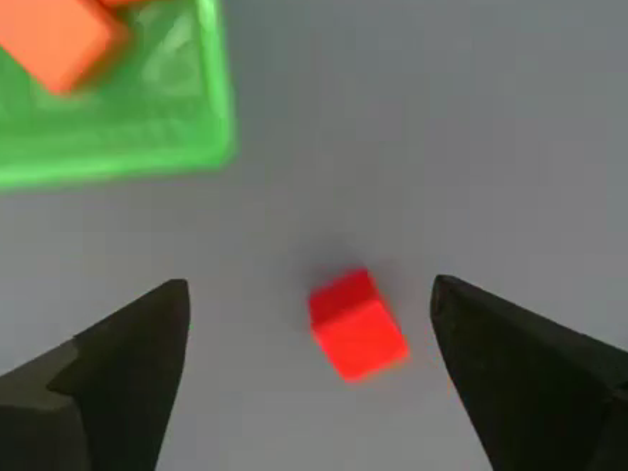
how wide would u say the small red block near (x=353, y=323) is 3 centimetres
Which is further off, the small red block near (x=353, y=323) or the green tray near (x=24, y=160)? The small red block
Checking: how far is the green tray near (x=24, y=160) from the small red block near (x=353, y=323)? 13 centimetres
